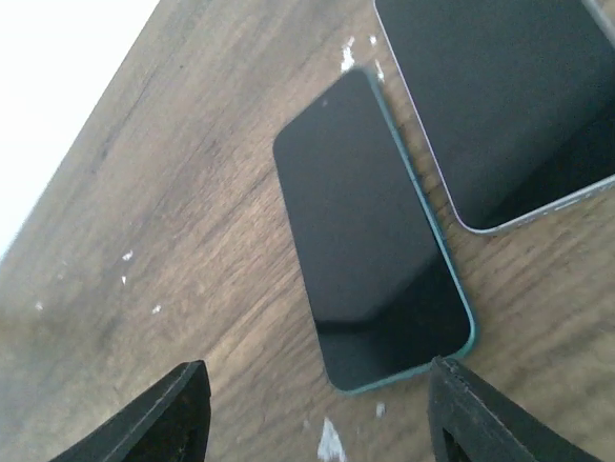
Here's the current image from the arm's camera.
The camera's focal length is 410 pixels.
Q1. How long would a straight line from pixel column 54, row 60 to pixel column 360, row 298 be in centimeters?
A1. 43.6 centimeters.

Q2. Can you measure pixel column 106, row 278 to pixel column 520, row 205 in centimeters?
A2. 33.0 centimeters.

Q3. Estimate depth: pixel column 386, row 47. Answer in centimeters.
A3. 21.2 centimeters.

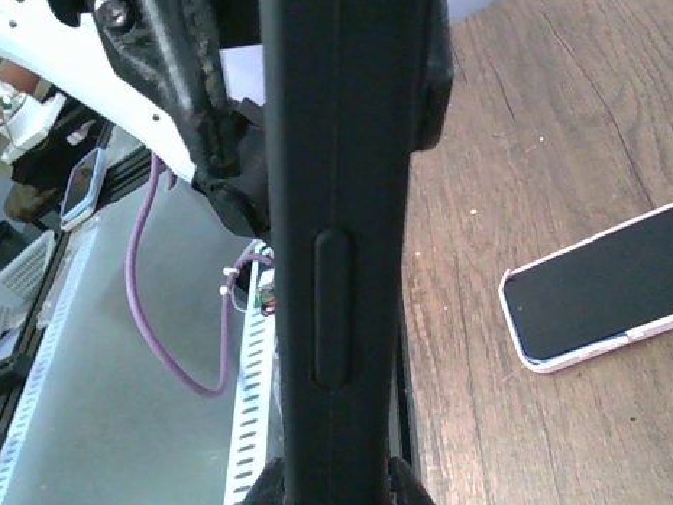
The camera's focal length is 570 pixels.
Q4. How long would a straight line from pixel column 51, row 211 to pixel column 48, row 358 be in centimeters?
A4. 95.1 centimeters.

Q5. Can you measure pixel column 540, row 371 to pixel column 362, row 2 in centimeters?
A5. 33.2 centimeters.

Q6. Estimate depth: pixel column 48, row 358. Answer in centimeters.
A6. 72.2 centimeters.

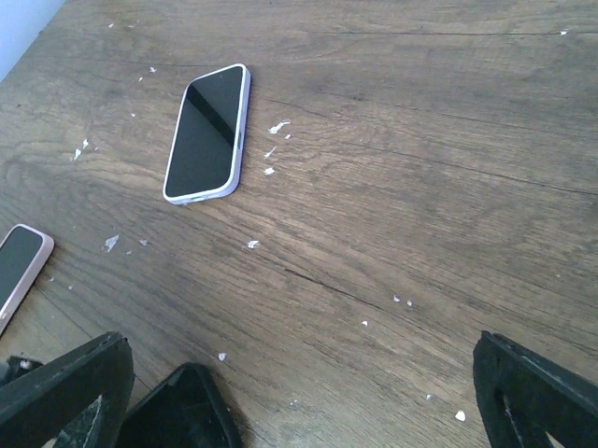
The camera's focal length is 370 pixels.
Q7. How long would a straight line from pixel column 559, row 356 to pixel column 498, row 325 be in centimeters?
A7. 3.0 centimeters.

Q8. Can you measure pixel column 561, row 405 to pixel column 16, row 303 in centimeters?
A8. 44.8 centimeters.

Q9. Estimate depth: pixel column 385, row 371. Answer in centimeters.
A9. 21.4 centimeters.

